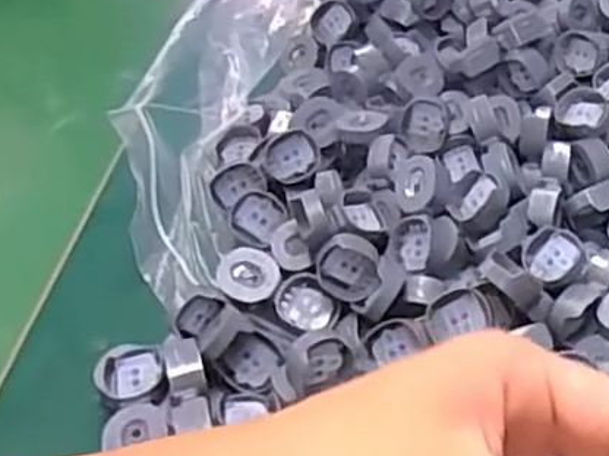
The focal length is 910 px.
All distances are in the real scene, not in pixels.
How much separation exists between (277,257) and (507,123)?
0.462 feet

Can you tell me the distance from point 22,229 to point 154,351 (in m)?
1.292

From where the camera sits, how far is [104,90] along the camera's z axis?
1880 mm

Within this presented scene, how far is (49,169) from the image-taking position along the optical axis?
1728mm

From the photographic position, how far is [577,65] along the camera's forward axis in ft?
1.586

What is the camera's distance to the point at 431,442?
251 mm

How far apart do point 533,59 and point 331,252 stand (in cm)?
16.4

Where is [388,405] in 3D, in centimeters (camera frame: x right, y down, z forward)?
(2.5, 5.0, 26.4)

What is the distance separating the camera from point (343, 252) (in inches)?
16.26

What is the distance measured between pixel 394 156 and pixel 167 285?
0.131 meters

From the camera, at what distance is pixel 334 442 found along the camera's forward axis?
0.261 m

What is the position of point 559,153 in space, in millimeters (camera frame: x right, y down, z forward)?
(130, -37, 449)

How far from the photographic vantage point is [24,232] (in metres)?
1.633

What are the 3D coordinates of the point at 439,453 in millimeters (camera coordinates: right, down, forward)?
(37, 60, 248)

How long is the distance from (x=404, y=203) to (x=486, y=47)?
3.96 inches

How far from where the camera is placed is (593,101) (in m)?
0.460

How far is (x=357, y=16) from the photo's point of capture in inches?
22.06
